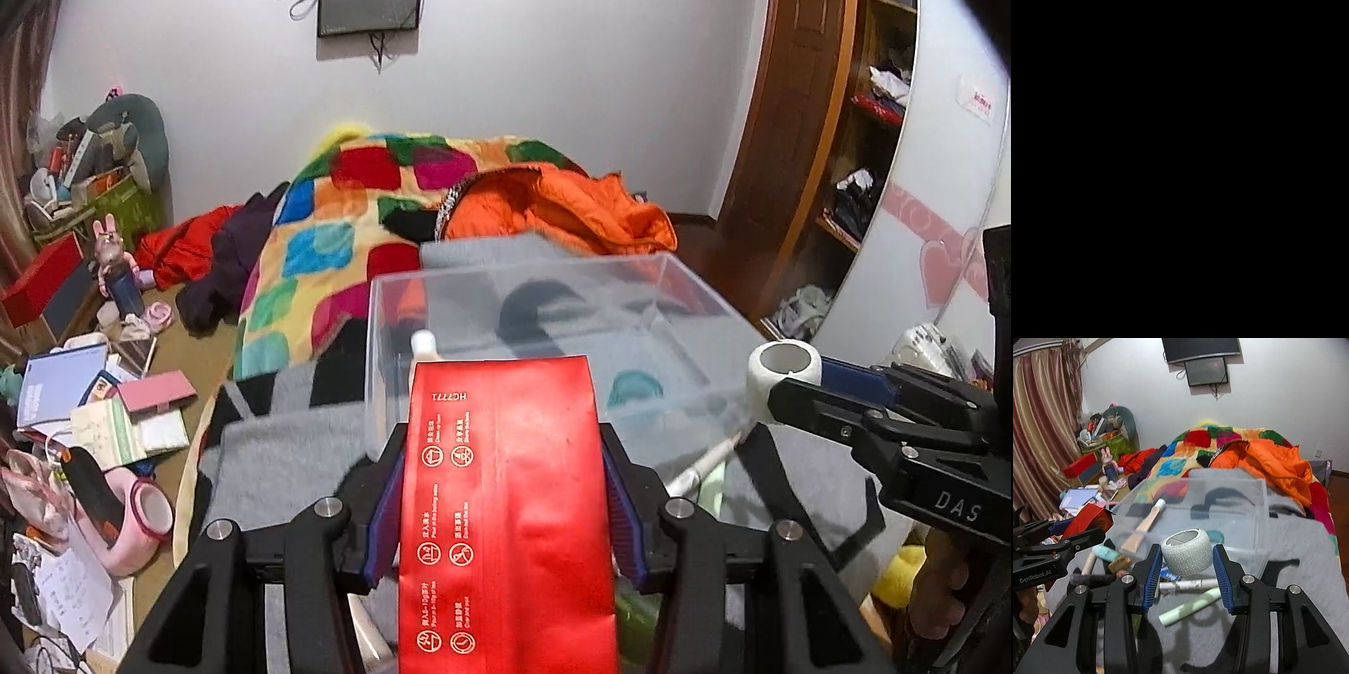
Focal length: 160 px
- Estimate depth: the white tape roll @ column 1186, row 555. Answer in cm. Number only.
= 10.7
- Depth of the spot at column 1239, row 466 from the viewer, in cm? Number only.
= 47.8
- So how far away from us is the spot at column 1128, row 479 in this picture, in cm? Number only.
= 107.1
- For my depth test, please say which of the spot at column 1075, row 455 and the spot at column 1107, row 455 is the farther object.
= spot at column 1075, row 455
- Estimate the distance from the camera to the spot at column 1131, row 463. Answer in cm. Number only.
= 124.5
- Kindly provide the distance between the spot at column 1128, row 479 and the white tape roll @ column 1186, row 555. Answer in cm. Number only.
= 105.7
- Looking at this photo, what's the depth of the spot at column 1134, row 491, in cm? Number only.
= 32.7
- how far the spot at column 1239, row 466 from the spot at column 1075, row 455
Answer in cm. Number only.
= 193.3
